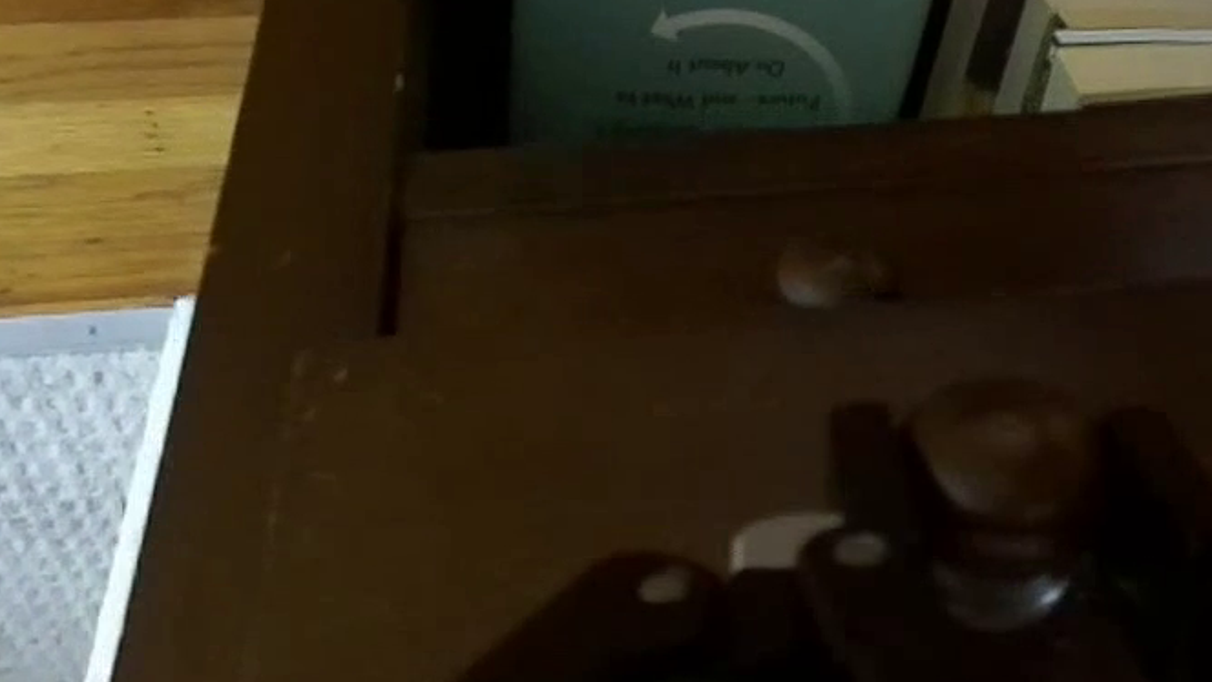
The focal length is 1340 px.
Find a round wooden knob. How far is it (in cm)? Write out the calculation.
Pixel: (829, 276)
Edge pixels: (776, 273), (893, 273)
Apparent span = 893 − 776 = 117 px
Actual span ≈ 2.5 cm
Distance from the camera = focal length × actual span / apparent span = 1340 × 2.5 / 117 = 28.6 cm
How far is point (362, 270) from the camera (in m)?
0.295
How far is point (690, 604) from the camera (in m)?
0.114
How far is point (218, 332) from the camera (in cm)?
28.0
